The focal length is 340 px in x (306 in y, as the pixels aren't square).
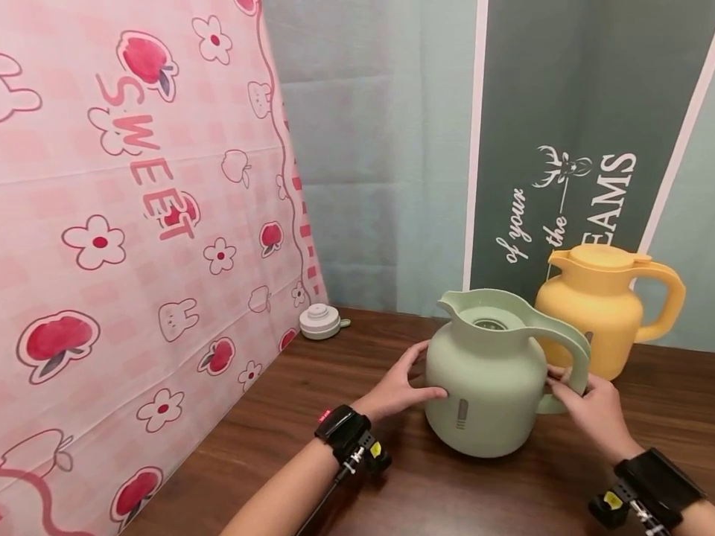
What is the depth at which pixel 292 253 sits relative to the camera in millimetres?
743

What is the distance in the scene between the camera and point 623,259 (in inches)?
19.04

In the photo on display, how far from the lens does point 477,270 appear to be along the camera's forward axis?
713 millimetres

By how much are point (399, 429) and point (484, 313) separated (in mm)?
249

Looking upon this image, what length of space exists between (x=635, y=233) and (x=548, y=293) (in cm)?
20.3

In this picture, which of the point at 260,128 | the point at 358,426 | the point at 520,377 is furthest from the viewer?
the point at 260,128

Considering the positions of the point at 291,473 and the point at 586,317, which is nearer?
the point at 291,473

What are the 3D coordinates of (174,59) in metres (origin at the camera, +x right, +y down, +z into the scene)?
(-0.229, -0.290, 0.458)

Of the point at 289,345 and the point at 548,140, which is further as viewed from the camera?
the point at 289,345

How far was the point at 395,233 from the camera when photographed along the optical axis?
725 mm

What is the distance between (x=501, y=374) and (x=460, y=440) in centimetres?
13.2

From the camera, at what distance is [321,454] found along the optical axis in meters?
0.40

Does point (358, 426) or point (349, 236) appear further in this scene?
point (349, 236)

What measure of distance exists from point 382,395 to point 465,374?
0.373 feet

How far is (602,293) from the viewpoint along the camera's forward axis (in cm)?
48.5

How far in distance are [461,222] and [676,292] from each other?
1.200 feet

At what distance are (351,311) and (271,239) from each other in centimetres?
28.7

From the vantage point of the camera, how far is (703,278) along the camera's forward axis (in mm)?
542

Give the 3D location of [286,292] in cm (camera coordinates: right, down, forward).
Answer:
(-14.7, 5.8, 74.1)

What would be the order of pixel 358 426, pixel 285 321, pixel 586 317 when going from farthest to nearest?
pixel 285 321, pixel 586 317, pixel 358 426

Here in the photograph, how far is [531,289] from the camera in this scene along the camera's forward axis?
68.8 cm

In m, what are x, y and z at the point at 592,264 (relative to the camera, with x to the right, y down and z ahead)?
(0.362, -0.007, 0.497)

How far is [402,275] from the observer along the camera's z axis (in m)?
0.78
